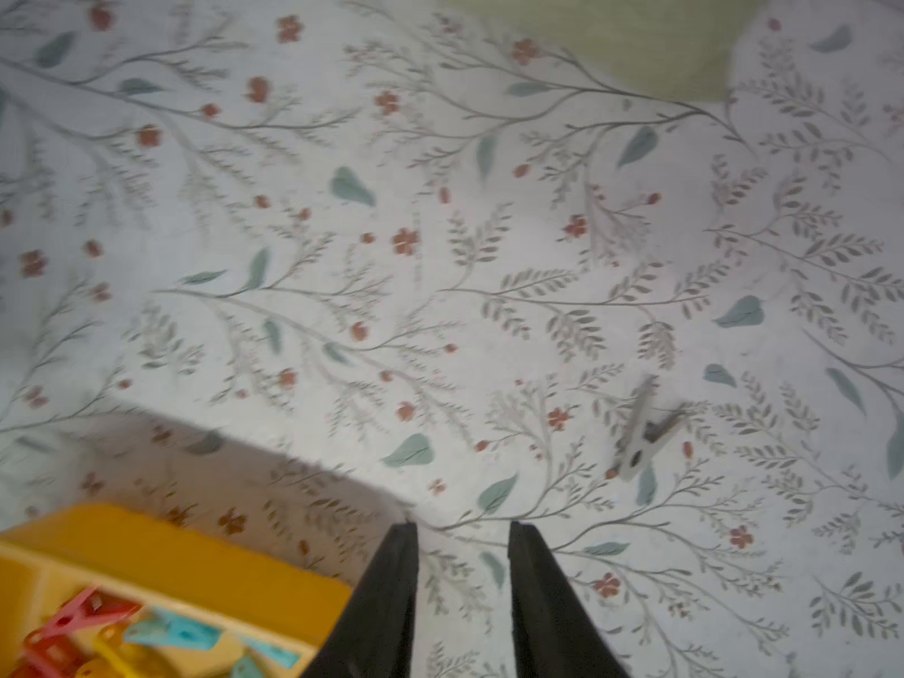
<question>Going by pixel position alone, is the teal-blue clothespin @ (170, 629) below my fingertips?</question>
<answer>yes</answer>
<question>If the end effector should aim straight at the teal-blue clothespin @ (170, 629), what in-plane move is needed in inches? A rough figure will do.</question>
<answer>left 7 / down 7</answer>
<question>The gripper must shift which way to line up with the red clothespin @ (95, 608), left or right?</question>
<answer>left</answer>
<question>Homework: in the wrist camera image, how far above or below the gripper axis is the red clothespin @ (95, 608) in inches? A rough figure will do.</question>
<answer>down 6</answer>
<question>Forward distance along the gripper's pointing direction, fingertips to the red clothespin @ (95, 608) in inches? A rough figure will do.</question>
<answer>3</answer>
